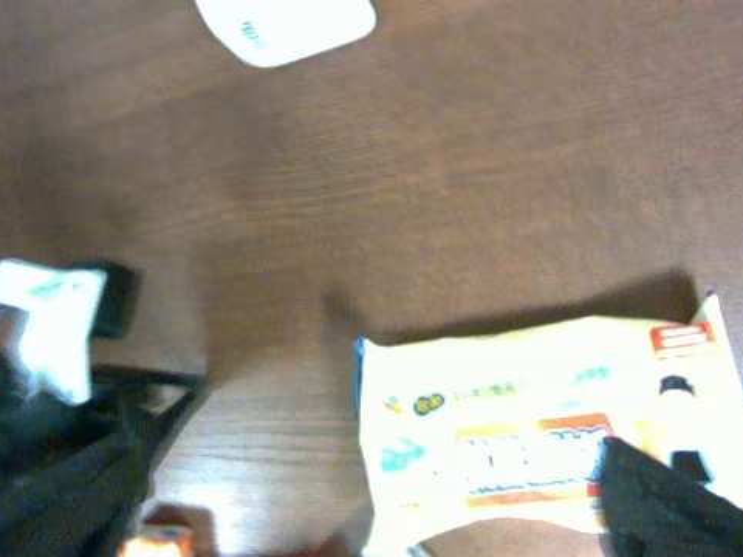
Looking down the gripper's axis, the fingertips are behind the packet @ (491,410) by 17.3cm.
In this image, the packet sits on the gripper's right.
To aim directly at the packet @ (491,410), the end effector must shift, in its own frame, down.
